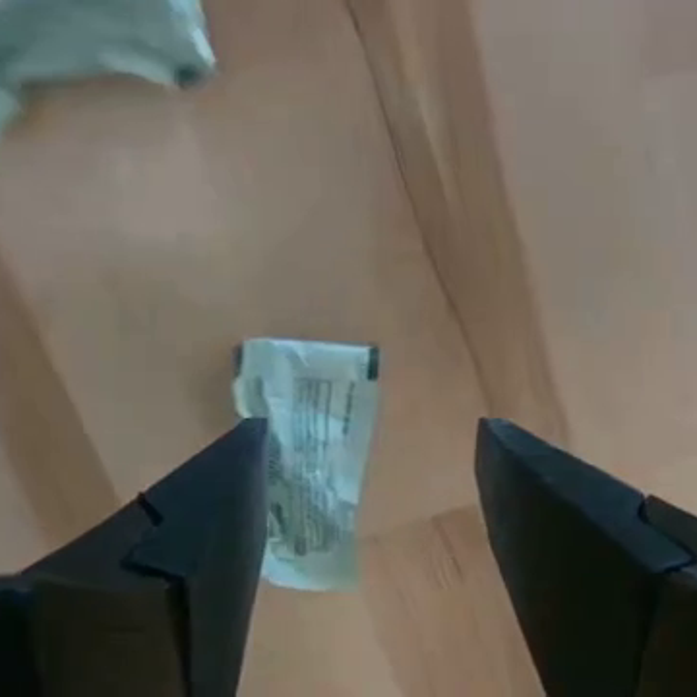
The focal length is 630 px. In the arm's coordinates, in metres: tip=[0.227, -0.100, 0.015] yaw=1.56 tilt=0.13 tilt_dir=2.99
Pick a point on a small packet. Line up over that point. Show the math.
Small packet: at (306, 380)
Where the gripper would land: (376, 406)
Gap right in the picture ≈ -0.014 m
Gap up in the picture ≈ 0.007 m
Picture right, in the arm's axes = (cos(yaw), sin(yaw)) = (cos(1.56), sin(1.56)) = (0.011, 1.000)
Picture up, in the arm's axes = (-sin(yaw), cos(yaw)) = (-1.000, 0.011)
Move = gap right × picture right + gap up × picture up = -0.014 × (0.011, 1.000) + 0.007 × (-1.000, 0.011) = (-0.007, -0.014) m
New position = tip + move = (0.227, -0.100) + (-0.007, -0.014) = (0.220, -0.114) m
Length of the move = √((-0.007)² + (-0.014)²) = 0.016 m
Lined up to begin with (within 0.02 m)? 0.016 < 0.02, so yes
